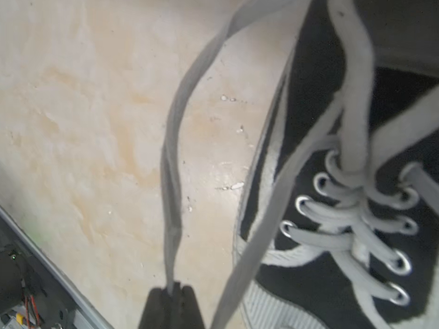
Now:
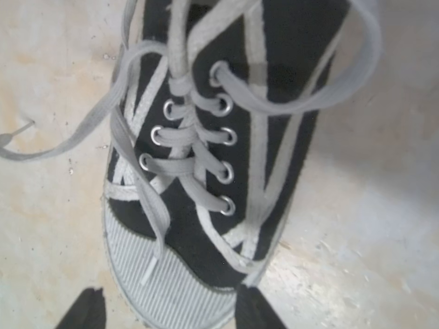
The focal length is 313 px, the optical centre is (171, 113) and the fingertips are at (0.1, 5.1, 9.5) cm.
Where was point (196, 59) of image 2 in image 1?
[383, 165]
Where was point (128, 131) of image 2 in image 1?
[267, 196]
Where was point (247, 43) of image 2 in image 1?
out of view
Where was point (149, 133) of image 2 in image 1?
[293, 206]
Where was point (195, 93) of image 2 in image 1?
[372, 189]
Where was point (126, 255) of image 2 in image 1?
[264, 315]
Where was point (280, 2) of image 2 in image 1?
out of view
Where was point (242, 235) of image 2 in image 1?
out of view
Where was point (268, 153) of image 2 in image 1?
out of view
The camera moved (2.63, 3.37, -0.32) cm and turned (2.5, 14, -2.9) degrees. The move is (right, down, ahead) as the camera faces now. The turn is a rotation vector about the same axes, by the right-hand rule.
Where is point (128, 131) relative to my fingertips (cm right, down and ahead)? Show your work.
Same point in image 1: (267, 196)
Lens distortion: small
With the camera's turn undone = (267, 196) rotated by (-2.5, -14, 2.9) degrees = (184, 210)
Parallax in y = 210 - 131 = 79 px
Pixels from centre = 210 - 113 = 97 px
Depth = (focal length * move down - pixels from centre * move ahead) / parallax = (313 * 3.37 - 97 * (-0.32)) / 79 = (1054.81 - (-31.04)) / 79 = 1085.85 / 79 = 13.7 cm
Right of the camera = (x - centre x) * depth / focal length = (128 - 171) * 13.7 / 313 = -1.9 cm
Down from the camera = (y - centre y) * depth / focal length = (131 - 113) * 13.7 / 313 = 0.8 cm
From the fingertips = (right, down, depth) - fingertips = (-1.9, 0.8, 13.7) - (0.1, 5.1, 9.5) = (-2.0, -4.3, 4.2) cm
Between the fingers? no
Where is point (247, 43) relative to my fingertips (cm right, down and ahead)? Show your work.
Same point in image 1: out of view, so can't triangulate
Estimated depth: about 9.7 cm
Right of the camera: about 2.4 cm
Down from the camera: about -2.0 cm
From the fingertips = (right, down, depth) - fingertips = (2.4, -2.0, 9.7) - (0.1, 5.1, 9.5) = (2.3, -7.1, 0.2) cm
Between the fingers? no
